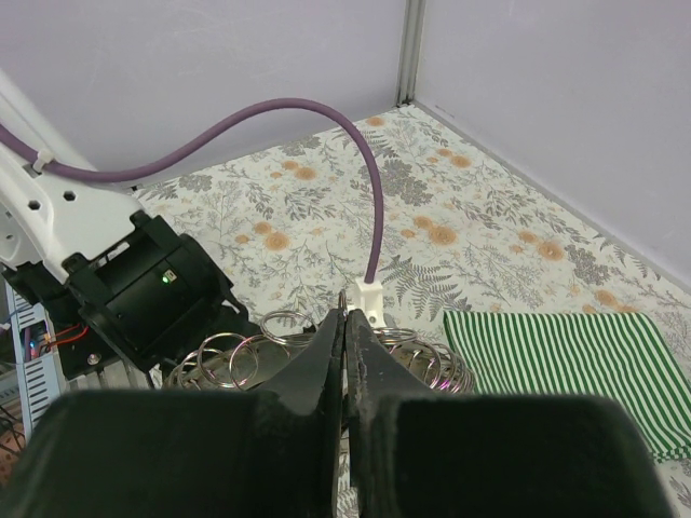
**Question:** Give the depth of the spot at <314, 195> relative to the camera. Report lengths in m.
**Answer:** 0.741 metres

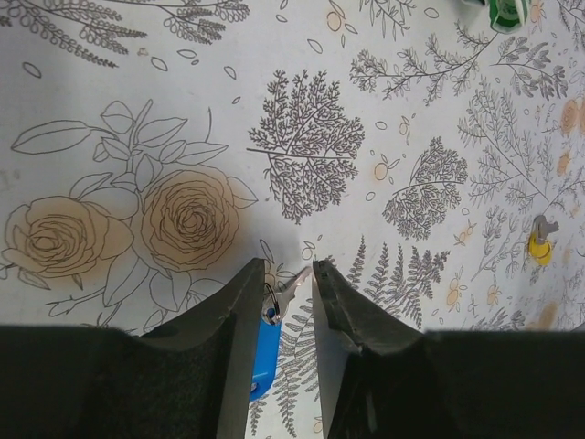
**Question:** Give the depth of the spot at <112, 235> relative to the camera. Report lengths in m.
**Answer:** 0.117 metres

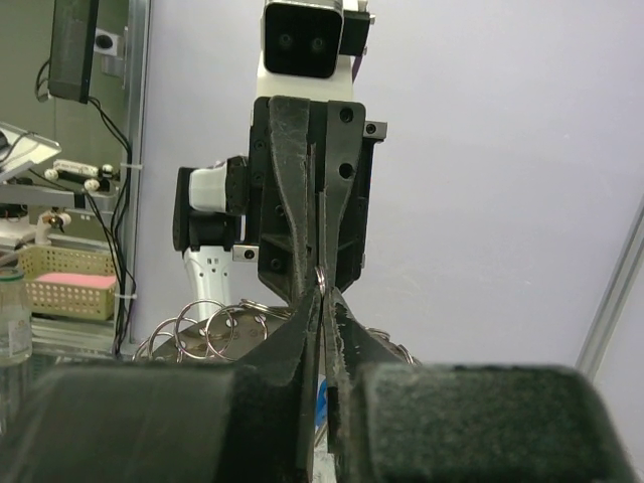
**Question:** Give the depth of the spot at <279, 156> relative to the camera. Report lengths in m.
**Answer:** 0.198 metres

